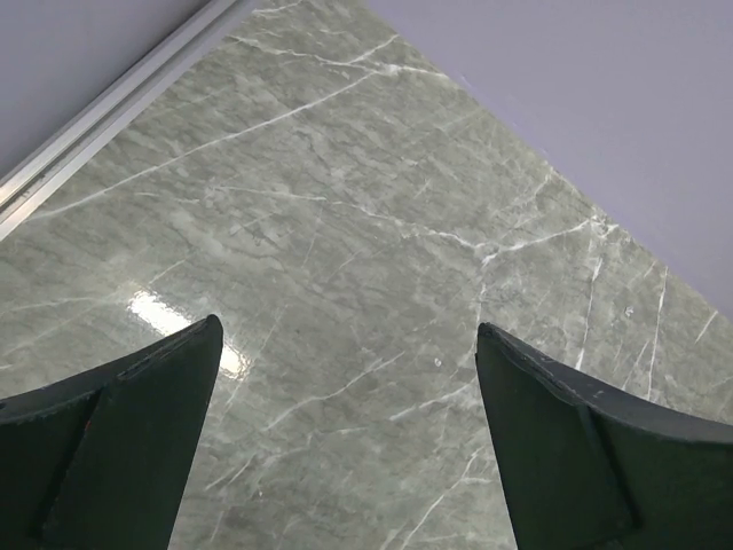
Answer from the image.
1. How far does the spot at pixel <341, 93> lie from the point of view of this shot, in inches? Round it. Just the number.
17
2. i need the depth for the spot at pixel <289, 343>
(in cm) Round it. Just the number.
36
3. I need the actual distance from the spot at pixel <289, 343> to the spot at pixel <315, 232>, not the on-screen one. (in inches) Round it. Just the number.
4
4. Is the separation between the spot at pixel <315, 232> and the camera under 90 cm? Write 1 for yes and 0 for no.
1
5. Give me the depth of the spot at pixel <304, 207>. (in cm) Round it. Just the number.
39
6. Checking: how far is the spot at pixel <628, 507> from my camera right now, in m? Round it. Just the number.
0.06
